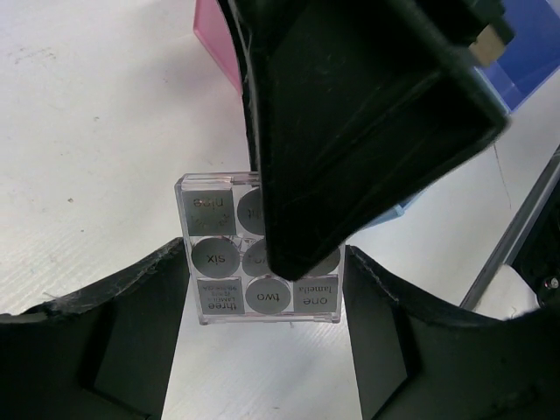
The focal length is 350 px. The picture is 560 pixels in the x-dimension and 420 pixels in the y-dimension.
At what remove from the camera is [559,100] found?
1.520ft

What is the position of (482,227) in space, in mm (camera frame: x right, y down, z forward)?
(210, 14, 354)

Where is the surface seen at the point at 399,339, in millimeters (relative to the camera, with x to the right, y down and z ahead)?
(26, 28, 76)

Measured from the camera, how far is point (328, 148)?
0.092 meters

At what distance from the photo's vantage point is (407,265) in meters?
0.310

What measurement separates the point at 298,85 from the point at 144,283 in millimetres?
68

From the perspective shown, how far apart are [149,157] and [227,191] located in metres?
0.152

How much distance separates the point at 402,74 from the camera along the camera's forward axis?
7.8 centimetres

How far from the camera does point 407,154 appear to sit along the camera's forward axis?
89mm

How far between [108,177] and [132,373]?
0.613ft

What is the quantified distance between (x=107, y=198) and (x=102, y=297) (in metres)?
0.174

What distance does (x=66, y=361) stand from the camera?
0.204ft

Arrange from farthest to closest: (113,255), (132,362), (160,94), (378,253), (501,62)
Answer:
(501,62) > (378,253) > (160,94) > (113,255) > (132,362)

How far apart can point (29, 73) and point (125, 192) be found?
4.27 inches

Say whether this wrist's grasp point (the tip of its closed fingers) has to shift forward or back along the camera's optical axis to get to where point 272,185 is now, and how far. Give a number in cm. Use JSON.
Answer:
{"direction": "back", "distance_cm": 4.8}

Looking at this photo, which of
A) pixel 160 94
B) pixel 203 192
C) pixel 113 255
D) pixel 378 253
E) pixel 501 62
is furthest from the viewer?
pixel 501 62

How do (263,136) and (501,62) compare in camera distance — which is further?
(501,62)

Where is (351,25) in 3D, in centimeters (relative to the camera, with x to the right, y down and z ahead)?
(1.6, -4.2, 7.7)

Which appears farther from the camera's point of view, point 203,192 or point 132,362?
point 203,192

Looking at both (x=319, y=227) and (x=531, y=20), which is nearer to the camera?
(x=319, y=227)

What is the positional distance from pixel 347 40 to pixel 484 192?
13.96 inches

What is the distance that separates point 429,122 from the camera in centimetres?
8.3

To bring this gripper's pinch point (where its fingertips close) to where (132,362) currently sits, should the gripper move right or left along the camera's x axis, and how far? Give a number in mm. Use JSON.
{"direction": "left", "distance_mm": 33}

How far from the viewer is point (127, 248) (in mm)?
235

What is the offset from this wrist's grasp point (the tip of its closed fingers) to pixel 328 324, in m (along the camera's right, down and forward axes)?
(0.044, 0.071, 0.120)

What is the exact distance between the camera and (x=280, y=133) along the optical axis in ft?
0.300

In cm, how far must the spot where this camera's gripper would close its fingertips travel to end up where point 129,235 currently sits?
13.2
